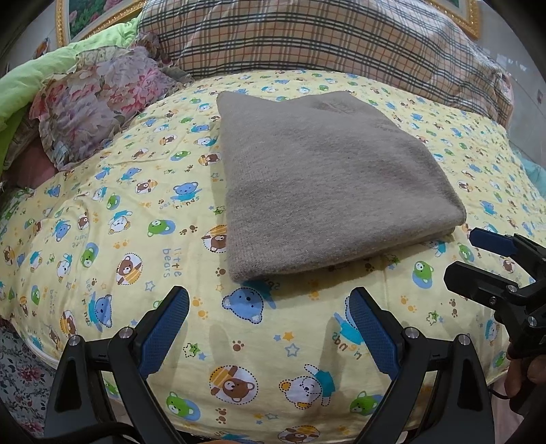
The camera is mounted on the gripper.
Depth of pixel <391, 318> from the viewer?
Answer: 77 mm.
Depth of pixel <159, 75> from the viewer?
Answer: 403 mm.
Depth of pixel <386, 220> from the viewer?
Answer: 139 mm.
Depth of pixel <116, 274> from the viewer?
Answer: 148 mm.
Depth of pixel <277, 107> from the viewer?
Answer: 215 mm.
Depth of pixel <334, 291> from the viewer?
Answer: 143 mm.
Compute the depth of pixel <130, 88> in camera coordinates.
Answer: 334 mm.
